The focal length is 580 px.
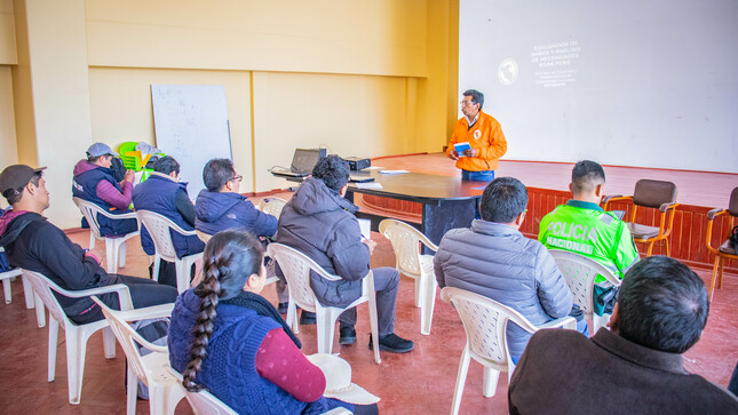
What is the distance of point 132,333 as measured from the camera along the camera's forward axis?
218 centimetres

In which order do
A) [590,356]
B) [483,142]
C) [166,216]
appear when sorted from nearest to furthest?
[590,356], [166,216], [483,142]

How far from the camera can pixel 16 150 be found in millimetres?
6809

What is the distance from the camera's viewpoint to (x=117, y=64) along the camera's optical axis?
7.08m

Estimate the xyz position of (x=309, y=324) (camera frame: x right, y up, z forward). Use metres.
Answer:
(-0.41, -0.81, 3.99)

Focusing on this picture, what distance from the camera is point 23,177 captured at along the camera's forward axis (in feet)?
9.77

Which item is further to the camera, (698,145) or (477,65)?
(477,65)

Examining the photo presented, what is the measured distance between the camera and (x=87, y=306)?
294 centimetres

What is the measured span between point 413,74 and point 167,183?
8462 millimetres

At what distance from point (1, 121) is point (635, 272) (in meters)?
7.26

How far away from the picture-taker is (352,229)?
316cm

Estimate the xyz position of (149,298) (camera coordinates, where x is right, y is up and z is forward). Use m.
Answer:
(-1.20, -0.50, 3.16)

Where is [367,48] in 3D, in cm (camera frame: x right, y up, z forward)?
(-2, 289, 1050)

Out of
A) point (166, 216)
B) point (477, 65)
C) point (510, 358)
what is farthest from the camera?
point (477, 65)

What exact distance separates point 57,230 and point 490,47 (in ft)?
26.6

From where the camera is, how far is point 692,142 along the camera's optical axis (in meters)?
8.05

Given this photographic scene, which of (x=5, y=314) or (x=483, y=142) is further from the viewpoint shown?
(x=483, y=142)

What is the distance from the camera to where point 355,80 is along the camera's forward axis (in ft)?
35.6

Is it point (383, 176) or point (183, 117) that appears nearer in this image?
point (383, 176)

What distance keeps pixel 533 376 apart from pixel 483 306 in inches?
38.8

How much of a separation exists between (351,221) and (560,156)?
705cm

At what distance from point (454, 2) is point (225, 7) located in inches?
232

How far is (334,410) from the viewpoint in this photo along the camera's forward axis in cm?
183
